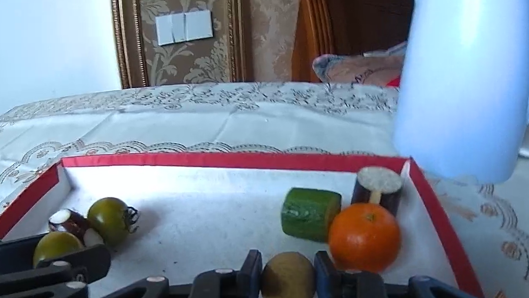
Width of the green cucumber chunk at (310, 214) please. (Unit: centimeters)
Approximately 3 cm.

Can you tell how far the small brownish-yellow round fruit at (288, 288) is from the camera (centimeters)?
Approximately 12 cm.

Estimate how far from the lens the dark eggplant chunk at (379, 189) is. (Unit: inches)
Approximately 8 in.

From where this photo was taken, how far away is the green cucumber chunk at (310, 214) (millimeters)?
Approximately 189 mm.

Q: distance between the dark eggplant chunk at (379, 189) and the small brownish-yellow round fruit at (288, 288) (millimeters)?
Approximately 103 mm.

